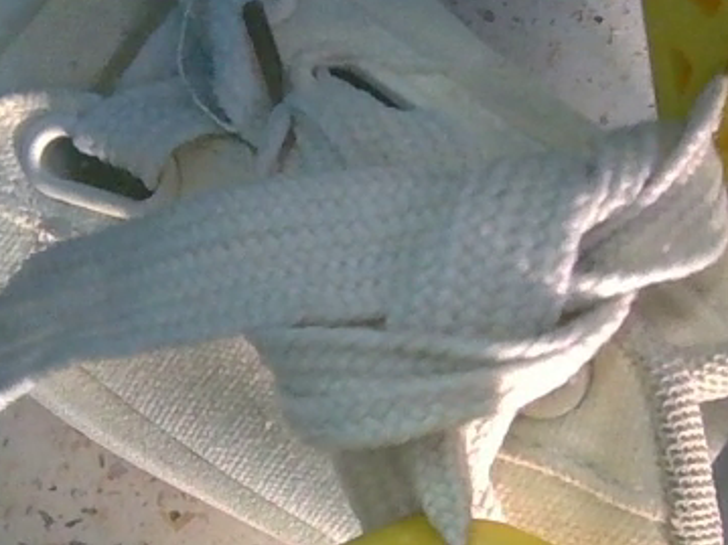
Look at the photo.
closer one? the loose knot seen at (637, 217) / point (9, 138)
loose knot seen at (637, 217)

What's the distance from my viewpoint to point (59, 276) (cm)? Just the number.
9.6

farther from camera: point (660, 471) or point (167, 383)?
point (167, 383)

is the camera less than 4.5 cm away from point (544, 438)
no

How far off is point (686, 104) from whoever took this picture (cm)? Just the number.
10.1

